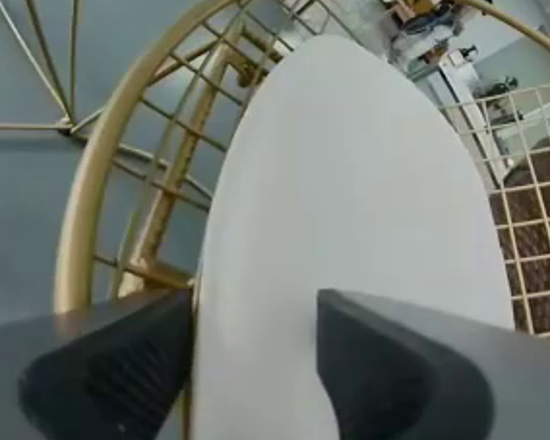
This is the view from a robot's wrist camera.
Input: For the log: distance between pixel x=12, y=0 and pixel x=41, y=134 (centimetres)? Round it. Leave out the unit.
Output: 37
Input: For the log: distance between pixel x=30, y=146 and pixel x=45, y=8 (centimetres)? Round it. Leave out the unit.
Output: 39
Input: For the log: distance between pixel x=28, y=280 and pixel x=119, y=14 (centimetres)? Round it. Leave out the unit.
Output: 72
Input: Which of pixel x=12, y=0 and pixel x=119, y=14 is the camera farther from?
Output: pixel x=119, y=14
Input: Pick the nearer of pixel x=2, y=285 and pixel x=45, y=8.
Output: pixel x=2, y=285
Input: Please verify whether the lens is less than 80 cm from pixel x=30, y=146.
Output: yes
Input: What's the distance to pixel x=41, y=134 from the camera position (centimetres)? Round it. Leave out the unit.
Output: 44
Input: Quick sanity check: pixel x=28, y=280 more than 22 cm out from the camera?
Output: yes
